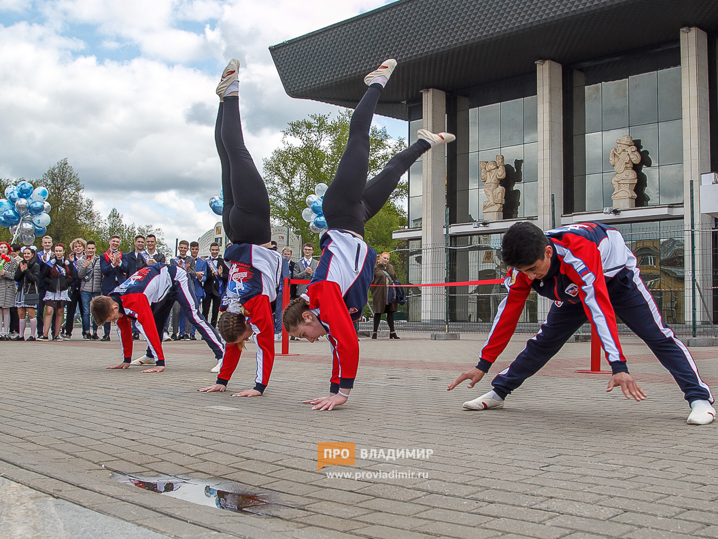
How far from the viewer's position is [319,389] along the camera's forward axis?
690cm

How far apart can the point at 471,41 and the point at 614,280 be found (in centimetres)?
2441

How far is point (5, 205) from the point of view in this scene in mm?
22563

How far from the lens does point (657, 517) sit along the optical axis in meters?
2.48

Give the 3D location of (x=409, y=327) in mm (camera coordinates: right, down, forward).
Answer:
(1695, 1941, 22749)

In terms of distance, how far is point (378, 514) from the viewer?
2605mm

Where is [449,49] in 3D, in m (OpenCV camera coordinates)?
(3.68, -8.99, 27.79)

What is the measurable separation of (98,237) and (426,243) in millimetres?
37486

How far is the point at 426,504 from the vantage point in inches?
107

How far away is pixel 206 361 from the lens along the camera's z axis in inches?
406

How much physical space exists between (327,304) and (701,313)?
14208 millimetres

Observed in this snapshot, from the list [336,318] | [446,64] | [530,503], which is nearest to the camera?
[530,503]

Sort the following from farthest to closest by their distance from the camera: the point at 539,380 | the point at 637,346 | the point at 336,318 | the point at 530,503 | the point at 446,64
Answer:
the point at 446,64, the point at 637,346, the point at 539,380, the point at 336,318, the point at 530,503

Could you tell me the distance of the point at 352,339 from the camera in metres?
5.26

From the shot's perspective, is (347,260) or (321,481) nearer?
(321,481)

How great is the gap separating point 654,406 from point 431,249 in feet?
53.6

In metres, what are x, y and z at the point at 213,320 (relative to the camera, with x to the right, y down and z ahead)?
(-3.39, 1.18, 15.97)

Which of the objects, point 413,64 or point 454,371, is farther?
point 413,64

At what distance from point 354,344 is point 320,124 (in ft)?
140

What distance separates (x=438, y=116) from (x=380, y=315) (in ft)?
57.6

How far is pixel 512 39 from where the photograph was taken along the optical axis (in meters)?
26.6

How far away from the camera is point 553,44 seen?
26.8 m
